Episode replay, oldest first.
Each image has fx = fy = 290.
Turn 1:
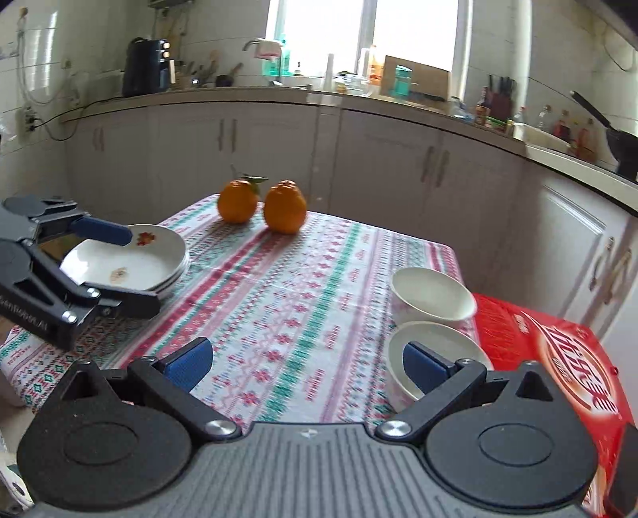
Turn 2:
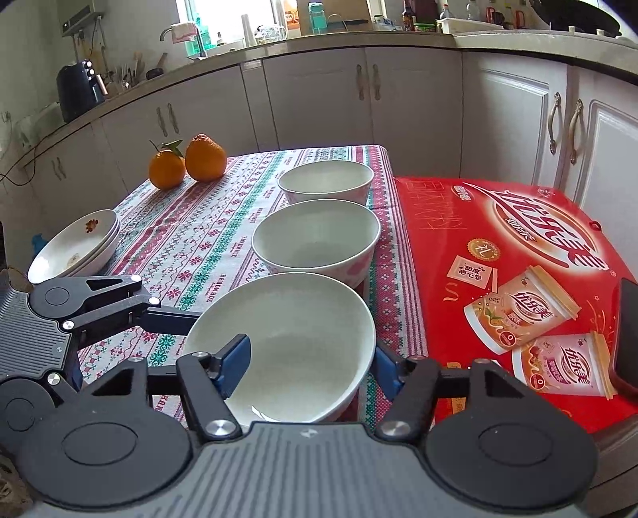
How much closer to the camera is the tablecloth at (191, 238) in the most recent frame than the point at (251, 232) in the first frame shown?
15.2 cm.
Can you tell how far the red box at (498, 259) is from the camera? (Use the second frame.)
28.1 cm.
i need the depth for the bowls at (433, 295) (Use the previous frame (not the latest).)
36.9 cm.
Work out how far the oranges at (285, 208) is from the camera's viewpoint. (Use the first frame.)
50.0 cm.
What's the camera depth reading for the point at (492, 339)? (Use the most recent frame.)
21.3 cm.
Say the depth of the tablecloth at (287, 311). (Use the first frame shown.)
35.7 cm.
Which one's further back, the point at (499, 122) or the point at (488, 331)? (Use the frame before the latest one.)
The point at (499, 122).
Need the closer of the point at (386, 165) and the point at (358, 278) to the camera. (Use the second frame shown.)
The point at (358, 278).
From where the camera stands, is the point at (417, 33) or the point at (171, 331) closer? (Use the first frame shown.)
The point at (171, 331).
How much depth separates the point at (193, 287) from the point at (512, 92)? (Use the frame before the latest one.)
66.0 cm.
